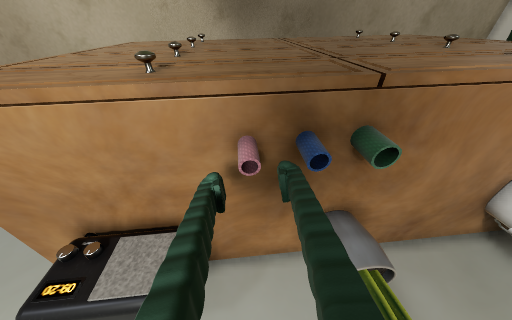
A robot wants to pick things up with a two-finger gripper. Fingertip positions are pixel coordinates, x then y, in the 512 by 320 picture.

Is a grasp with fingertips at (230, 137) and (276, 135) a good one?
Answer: No

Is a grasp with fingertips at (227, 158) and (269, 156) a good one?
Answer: Yes

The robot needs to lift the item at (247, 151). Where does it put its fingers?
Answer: [[230, 156], [265, 152]]

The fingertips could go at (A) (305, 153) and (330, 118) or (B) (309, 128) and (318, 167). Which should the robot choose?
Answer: B

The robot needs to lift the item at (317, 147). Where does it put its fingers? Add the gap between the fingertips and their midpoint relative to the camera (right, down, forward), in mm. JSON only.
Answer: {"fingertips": [[295, 159], [328, 140]], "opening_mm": 57, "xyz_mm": [87, -15, 287]}

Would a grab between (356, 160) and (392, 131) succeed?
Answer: Yes

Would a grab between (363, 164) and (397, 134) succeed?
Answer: Yes

